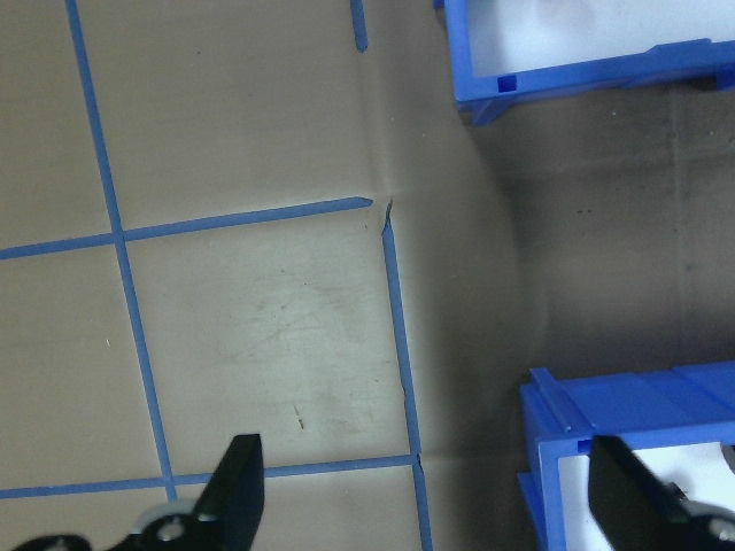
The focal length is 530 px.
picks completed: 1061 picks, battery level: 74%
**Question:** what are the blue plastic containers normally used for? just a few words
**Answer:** storing small items

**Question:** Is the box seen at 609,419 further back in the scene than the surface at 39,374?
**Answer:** No

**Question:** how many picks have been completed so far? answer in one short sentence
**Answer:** 1061 picks have been completed so far.

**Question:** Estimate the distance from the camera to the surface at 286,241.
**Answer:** Around 466 mm

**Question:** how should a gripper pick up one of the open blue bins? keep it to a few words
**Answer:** grip a side wall firmly, keep it level

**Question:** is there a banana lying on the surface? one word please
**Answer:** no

